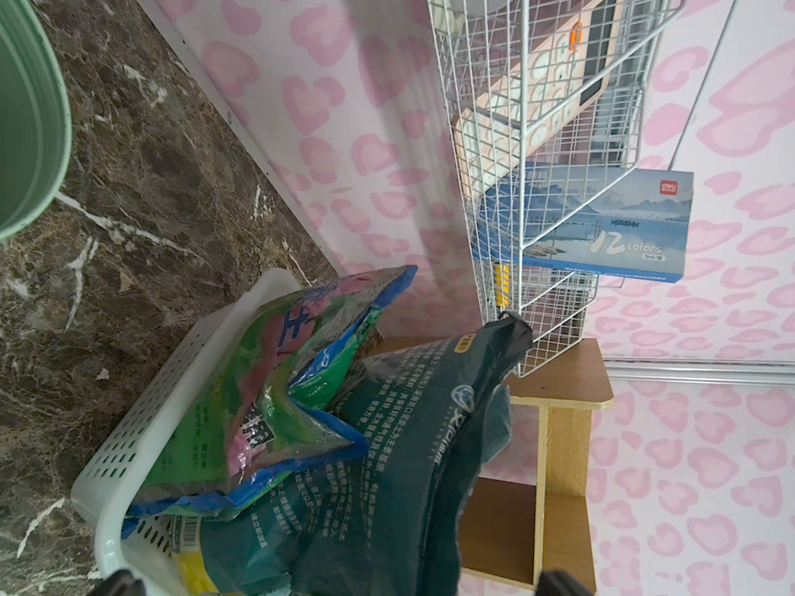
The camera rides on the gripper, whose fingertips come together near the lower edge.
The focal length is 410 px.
Input: What is the separation between the fingertips and the dark green bag at [347, 538] in millimeters? Just the number.
Output: 159
Input: Find the depth of the white basket at [179, 386]. [millimeters] Just the number.
Output: 270
Input: Relative to where the hand is now, is the white basket at [179, 386] left or right?
Output: left
